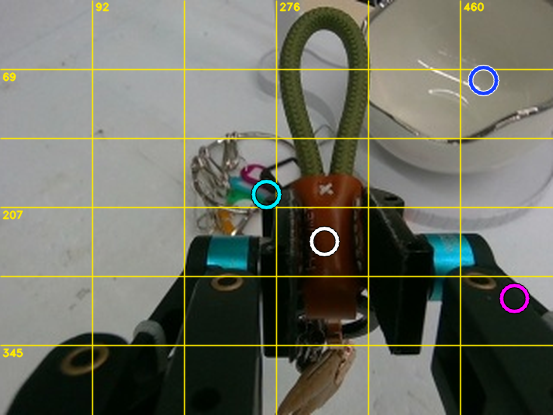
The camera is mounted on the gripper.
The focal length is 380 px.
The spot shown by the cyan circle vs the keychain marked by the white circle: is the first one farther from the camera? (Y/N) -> Y
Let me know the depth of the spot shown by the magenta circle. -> About 6.3cm
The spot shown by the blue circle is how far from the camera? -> About 26.1cm
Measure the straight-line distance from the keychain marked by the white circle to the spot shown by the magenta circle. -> About 4.6cm
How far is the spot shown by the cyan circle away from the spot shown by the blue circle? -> About 17.4cm
